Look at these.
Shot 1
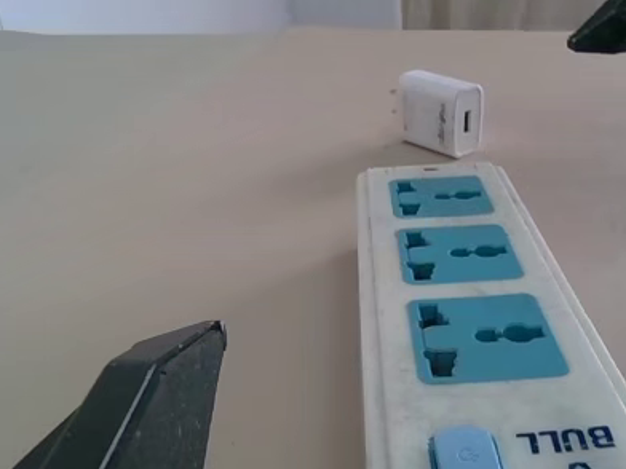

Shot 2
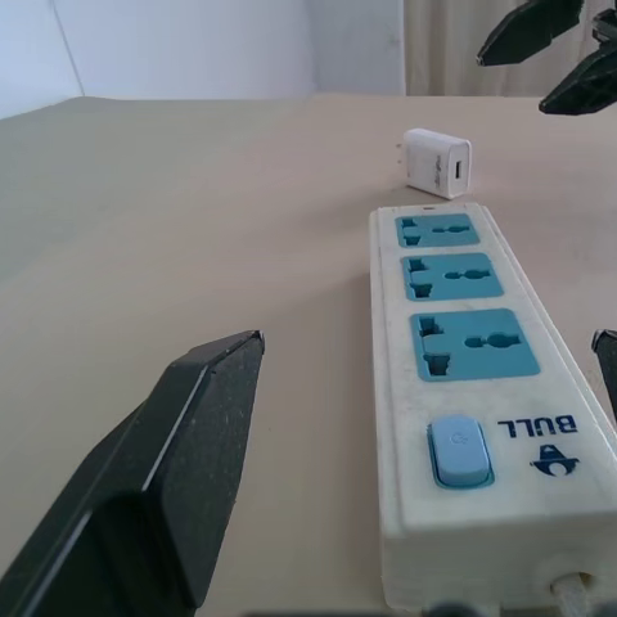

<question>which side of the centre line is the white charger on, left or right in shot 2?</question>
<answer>right</answer>
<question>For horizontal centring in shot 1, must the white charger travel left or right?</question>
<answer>left</answer>
